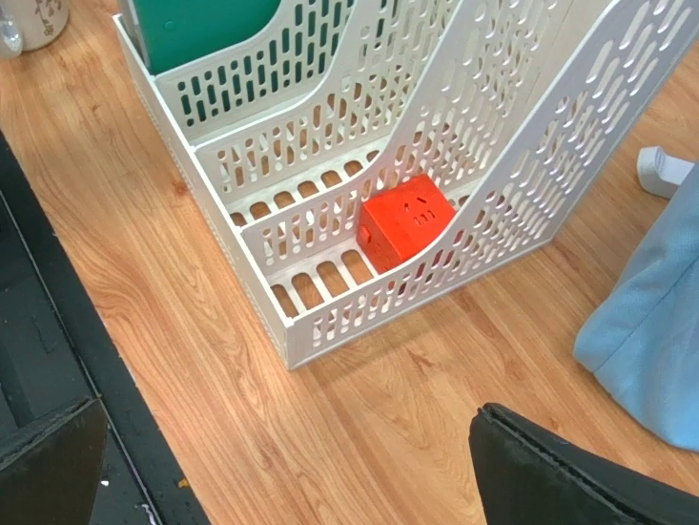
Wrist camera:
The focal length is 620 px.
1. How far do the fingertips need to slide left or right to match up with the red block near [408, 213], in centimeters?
Best guess: 8.8 cm right.
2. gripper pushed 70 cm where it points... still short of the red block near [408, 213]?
no
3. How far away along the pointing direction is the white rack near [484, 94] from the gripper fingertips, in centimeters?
Close to 32.7 cm.
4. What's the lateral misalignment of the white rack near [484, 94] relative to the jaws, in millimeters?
That's 135 mm right.
